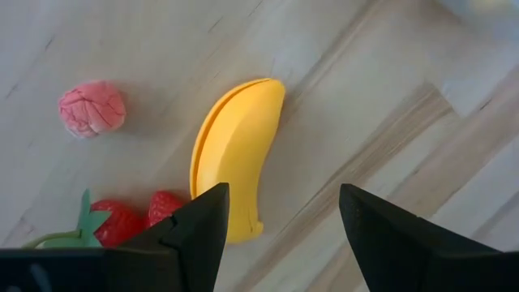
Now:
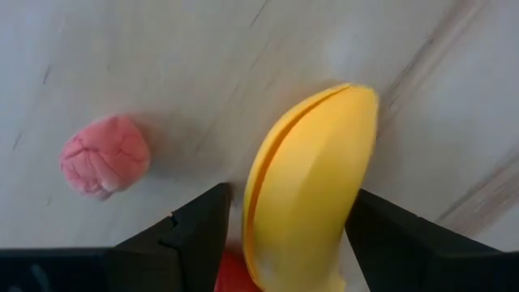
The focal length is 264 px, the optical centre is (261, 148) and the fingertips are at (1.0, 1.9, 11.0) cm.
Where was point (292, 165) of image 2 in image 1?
[221, 133]
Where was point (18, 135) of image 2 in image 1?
[15, 84]
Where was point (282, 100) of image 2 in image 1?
[226, 83]
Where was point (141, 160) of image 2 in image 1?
[121, 114]
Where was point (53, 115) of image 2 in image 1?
[50, 74]
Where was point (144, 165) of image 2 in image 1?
[122, 119]
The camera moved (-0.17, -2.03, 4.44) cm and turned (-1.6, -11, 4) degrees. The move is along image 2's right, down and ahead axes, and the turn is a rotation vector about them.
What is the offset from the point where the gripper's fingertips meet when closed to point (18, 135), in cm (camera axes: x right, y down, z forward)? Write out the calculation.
Same point in image 1: (15, 84)
Lens distortion: small
Corrected for the turn = (15, 84) rotated by (1.6, 11, -4) degrees = (92, 99)
Parallax in x = 92 - 18 = 74 px
Pixels from centre = 92 - 261 = -169 px
Depth = (focal length * move right - pixels from centre * move ahead) / parallax = (264 * (-0.17) - (-169) * 4.44) / 74 = (-44.88 - (-750.36)) / 74 = 705.48 / 74 = 9.5 cm
Right of the camera = (x - centre x) * depth / focal length = (18 - 261) * 9.5 / 264 = -8.7 cm
Down from the camera = (y - centre y) * depth / focal length = (135 - 148) * 9.5 / 264 = -0.5 cm
Offset = (right, down, depth) - fingertips = (-8.7, -0.5, 9.5) - (1.0, 1.9, 11.0) = (-9.7, -2.4, -1.5) cm
Between the fingers? no
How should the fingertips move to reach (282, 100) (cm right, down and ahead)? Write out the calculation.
Same point in image 1: (226, 83)
Lens distortion: small
Corrected for the turn = (226, 83) rotated by (1.6, 11, -4) degrees = (272, 77)
Parallax in y = 77 - 100 = -23 px
Pixels from centre = 77 - 148 = -71 px
Depth = (focal length * move down - pixels from centre * move ahead) / parallax = (264 * (-2.03) - (-71) * 4.44) / (-23) = (-535.92 - (-315.24)) / (-23) = -220.68 / (-23) = 9.6 cm
Right of the camera = (x - centre x) * depth / focal length = (282 - 261) * 9.6 / 264 = 0.8 cm
Down from the camera = (y - centre y) * depth / focal length = (100 - 148) * 9.6 / 264 = -1.7 cm
Offset = (right, down, depth) - fingertips = (0.8, -1.7, 9.6) - (1.0, 1.9, 11.0) = (-0.2, -3.6, -1.4) cm
Between the fingers? no
